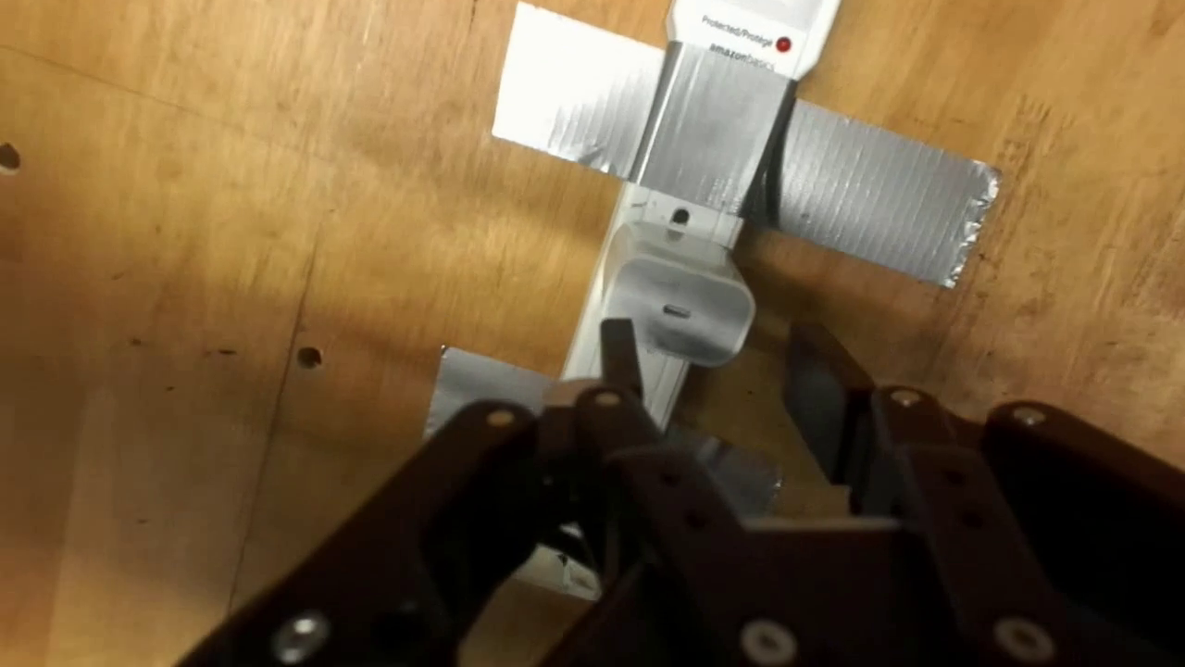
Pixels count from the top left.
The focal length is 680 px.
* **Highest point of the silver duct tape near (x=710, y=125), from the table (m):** 0.030
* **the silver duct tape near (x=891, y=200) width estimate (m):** 0.047
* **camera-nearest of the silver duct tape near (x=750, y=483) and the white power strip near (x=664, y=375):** white power strip
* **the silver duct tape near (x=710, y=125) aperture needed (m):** 0.040
